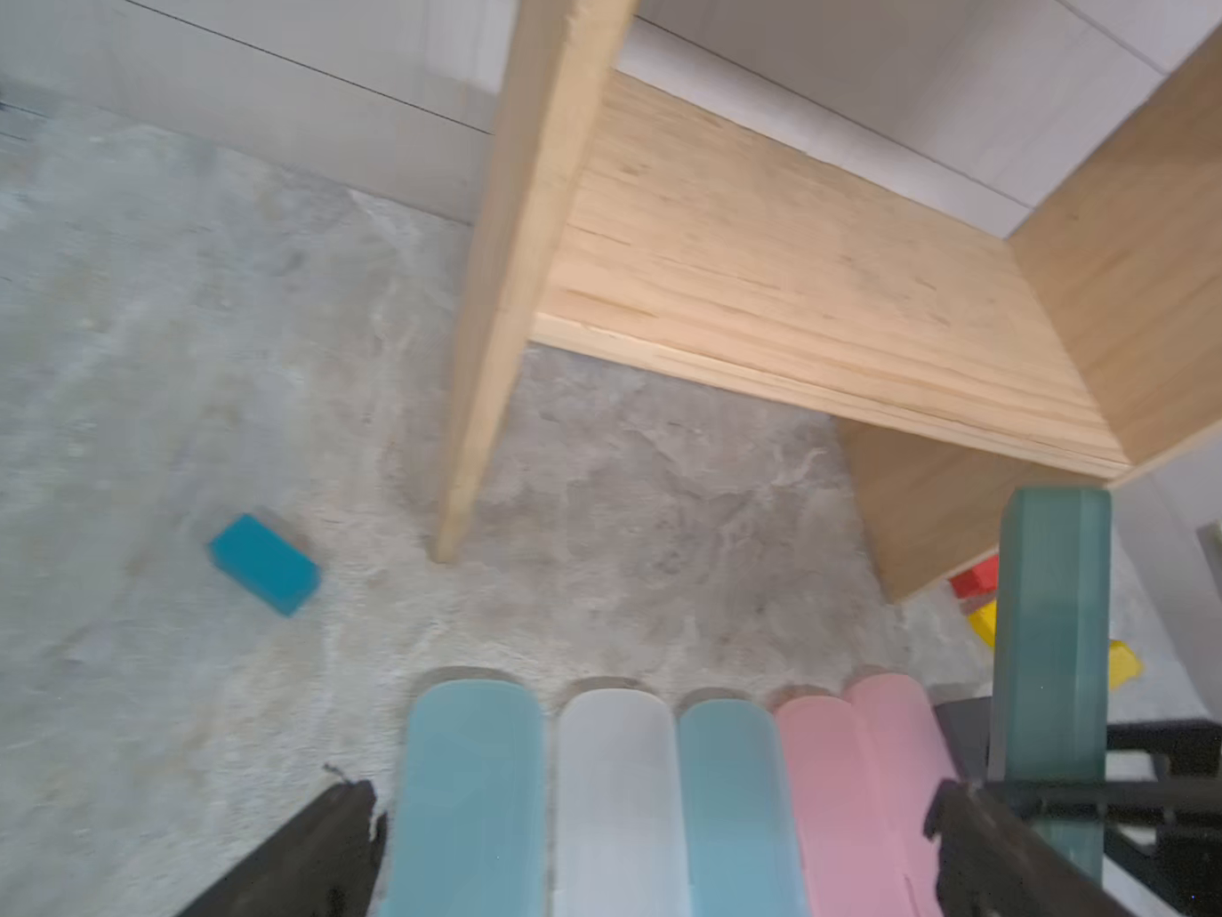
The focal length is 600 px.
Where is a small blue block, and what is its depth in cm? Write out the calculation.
Position in the image: (256, 557)
Edges: (222, 532), (307, 596)
Span in pixels = √((307 − 222)² + (596 − 532)²) = 106 px
Real span ≈ 5.4 cm
Depth = focal length × real span / span in pixels = 600 × 5.4 / 106 = 30.6 cm
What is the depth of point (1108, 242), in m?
0.381
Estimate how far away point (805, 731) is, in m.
0.407
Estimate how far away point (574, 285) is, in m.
0.235
